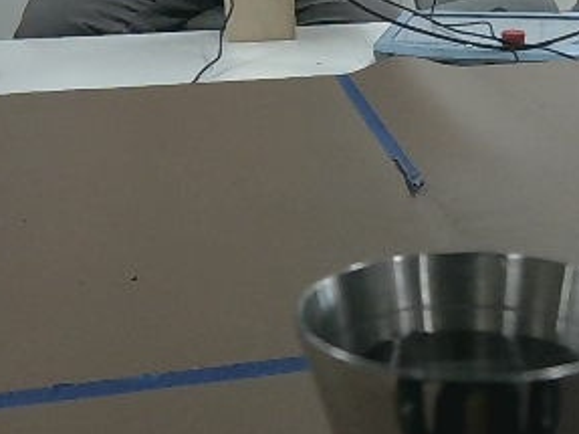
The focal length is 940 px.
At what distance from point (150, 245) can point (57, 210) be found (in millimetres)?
71

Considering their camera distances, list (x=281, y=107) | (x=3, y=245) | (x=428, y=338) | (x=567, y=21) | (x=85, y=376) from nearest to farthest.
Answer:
(x=428, y=338), (x=85, y=376), (x=3, y=245), (x=281, y=107), (x=567, y=21)

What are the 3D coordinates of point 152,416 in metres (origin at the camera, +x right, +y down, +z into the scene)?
(-0.045, 0.066, 0.322)

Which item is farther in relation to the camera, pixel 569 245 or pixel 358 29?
pixel 358 29

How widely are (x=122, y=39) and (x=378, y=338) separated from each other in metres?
1.240

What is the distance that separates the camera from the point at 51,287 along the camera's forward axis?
1.357 ft

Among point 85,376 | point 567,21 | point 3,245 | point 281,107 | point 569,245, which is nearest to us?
point 85,376

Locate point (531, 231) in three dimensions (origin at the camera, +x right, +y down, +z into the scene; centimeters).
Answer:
(11.5, 0.7, 43.9)

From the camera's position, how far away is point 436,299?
152 mm

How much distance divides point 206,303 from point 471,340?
0.249 m

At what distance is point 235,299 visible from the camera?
1.294 ft

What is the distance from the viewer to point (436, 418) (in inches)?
4.38

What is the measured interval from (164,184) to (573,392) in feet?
1.396

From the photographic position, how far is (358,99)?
65.5 centimetres

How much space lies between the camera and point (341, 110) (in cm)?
63.6

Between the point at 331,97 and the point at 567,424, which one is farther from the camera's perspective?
the point at 331,97

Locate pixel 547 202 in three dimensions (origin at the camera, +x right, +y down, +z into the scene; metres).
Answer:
(0.132, -0.007, 0.471)

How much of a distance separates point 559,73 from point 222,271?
1.280 feet

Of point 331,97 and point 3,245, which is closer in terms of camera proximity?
point 3,245

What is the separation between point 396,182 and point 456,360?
1.169 feet

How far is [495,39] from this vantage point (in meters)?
1.118

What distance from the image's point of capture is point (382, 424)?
11.6 cm

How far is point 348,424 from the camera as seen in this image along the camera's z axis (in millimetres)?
121
